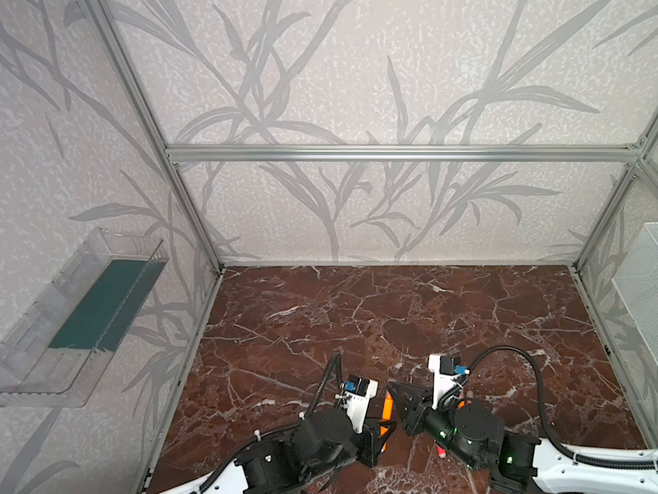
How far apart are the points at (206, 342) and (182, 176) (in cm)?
44.7
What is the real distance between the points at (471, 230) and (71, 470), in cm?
111.7
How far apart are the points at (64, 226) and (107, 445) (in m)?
0.449
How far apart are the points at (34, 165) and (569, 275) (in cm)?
132.1
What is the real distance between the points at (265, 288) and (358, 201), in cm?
39.4
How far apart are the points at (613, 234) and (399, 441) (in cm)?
85.9
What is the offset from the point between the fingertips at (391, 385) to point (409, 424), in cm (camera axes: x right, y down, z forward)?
2.9, 4.9, -7.6
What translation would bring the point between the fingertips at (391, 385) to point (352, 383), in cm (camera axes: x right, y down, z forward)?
-6.7, -2.0, -7.0
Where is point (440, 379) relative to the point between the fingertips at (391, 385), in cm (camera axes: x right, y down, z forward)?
8.2, -2.6, -7.2
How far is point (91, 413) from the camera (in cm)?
75.2
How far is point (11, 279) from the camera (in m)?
0.590
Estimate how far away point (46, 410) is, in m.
0.655
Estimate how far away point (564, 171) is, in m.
1.039
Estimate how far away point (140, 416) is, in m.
0.901
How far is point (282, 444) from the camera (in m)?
0.597
